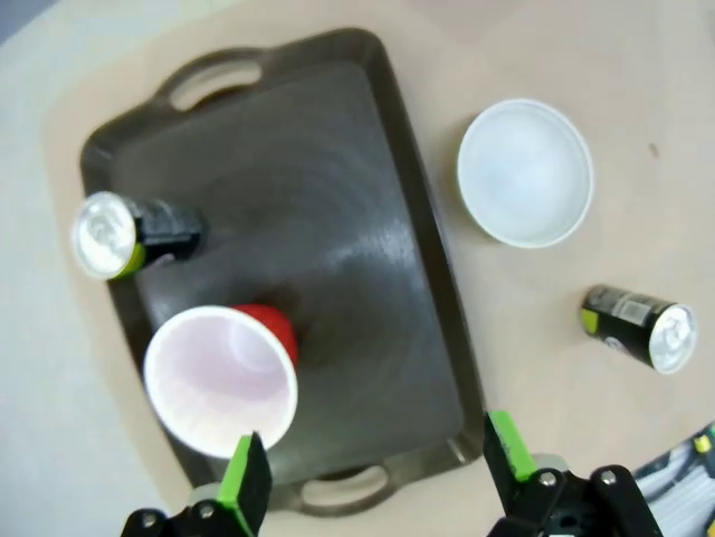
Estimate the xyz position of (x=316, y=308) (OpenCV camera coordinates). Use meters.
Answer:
(-0.034, 0.028, 0.334)

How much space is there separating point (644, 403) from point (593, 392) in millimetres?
81

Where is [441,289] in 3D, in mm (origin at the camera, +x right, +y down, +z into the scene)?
(69, 12, 327)

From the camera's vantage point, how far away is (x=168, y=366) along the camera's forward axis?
243 millimetres

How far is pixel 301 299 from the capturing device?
33.3 cm

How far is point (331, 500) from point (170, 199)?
0.313 m

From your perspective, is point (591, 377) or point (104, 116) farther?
point (591, 377)

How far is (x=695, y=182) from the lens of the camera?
0.322 meters

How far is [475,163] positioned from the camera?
321 mm

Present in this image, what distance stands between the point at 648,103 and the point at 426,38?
241 millimetres

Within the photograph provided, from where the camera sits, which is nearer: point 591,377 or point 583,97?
point 583,97

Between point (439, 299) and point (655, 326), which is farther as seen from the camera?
point (439, 299)

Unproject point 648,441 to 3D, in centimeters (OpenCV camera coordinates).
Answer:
(33.9, 19.4, 35.6)

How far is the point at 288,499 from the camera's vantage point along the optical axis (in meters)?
0.343

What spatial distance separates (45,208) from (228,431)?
11.76 inches

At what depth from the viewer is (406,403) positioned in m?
0.346

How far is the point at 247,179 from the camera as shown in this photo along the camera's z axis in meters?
0.322

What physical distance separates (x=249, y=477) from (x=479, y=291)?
10.68 inches

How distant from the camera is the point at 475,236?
0.330 m

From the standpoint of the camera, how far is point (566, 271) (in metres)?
0.334

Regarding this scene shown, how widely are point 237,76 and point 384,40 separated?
130 millimetres
